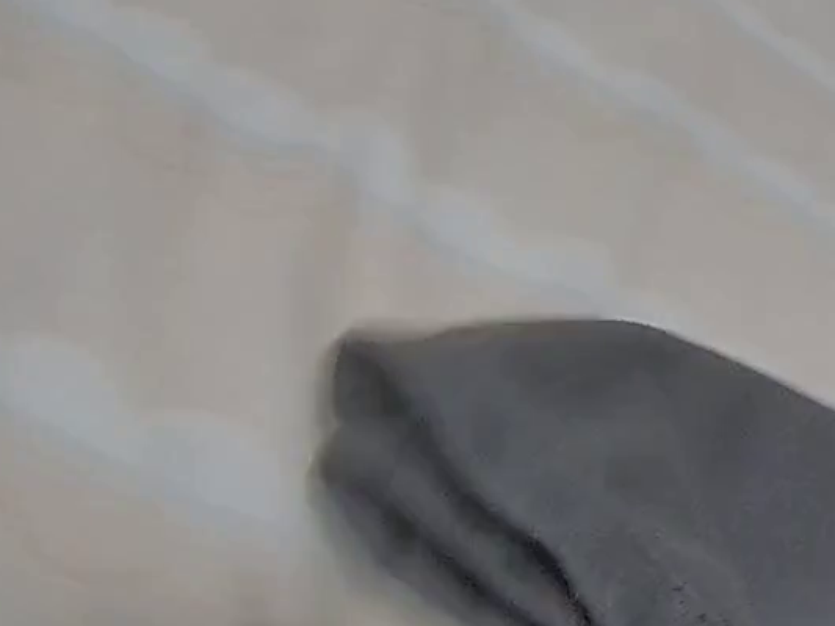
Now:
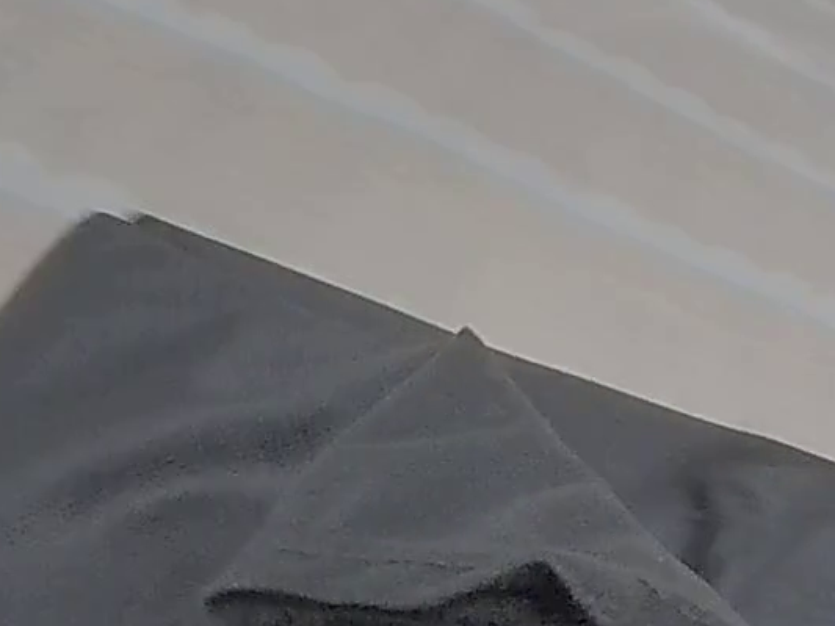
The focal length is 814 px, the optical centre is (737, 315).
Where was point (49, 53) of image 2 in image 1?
out of view
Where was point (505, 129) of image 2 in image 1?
out of view
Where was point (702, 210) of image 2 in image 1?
out of view
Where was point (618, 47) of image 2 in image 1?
out of view
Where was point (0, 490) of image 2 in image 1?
out of view
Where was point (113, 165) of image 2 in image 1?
out of view
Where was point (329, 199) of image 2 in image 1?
out of view
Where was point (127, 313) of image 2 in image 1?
out of view
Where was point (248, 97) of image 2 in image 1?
out of view
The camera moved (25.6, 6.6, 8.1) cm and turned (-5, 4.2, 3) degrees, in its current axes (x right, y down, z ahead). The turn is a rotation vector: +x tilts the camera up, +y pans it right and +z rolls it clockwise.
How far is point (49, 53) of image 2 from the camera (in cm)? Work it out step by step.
Match in image 1: out of view, so can't triangulate
Depth by eye ≈ 18.8 cm
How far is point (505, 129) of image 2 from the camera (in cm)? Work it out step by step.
Match in image 1: out of view, so can't triangulate
Depth by eye ≈ 28.0 cm
